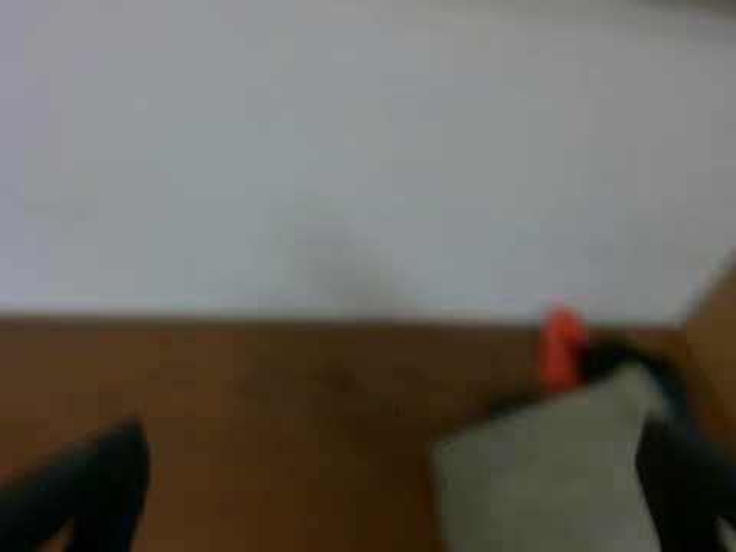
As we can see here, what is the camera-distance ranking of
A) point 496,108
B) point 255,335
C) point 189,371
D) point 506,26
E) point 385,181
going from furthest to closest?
point 255,335, point 189,371, point 385,181, point 496,108, point 506,26

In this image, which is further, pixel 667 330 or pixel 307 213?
pixel 667 330

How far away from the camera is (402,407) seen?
0.489 m

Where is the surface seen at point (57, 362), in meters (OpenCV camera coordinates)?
(-0.283, 0.079, 0.463)

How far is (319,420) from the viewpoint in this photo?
0.466 meters

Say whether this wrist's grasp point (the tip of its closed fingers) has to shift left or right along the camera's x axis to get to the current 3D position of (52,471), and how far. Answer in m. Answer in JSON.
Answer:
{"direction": "left", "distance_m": 0.050}

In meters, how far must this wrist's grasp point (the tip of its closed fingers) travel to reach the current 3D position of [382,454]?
0.381

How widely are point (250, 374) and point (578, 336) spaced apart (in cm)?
36.4

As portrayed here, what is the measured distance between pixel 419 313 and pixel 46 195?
1.214 ft

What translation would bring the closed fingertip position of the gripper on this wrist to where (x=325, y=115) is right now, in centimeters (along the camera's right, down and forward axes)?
(-3.5, -15.4, 27.8)

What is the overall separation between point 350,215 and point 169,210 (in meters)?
0.154

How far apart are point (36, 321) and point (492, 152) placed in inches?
17.92

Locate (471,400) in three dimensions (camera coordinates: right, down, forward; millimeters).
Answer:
(106, 128, 505)

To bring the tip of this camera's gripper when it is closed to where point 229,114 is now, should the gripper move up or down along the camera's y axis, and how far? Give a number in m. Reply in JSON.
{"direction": "up", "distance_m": 0.152}

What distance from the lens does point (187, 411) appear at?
452 mm

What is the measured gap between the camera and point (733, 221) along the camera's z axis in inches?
19.43

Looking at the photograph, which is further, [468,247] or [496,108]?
[468,247]

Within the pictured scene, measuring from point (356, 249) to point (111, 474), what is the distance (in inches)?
15.90

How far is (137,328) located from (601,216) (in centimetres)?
47.0

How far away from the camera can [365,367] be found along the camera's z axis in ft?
1.681

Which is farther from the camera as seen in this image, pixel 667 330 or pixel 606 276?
pixel 667 330

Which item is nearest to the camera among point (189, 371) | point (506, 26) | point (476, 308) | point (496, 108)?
point (506, 26)

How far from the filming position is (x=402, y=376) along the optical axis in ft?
1.681

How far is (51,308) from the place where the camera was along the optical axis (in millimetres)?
501

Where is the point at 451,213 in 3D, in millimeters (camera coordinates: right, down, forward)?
(78, -58, 458)

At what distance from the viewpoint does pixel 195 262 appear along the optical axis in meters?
0.479

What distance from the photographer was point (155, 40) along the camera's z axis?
1.059ft
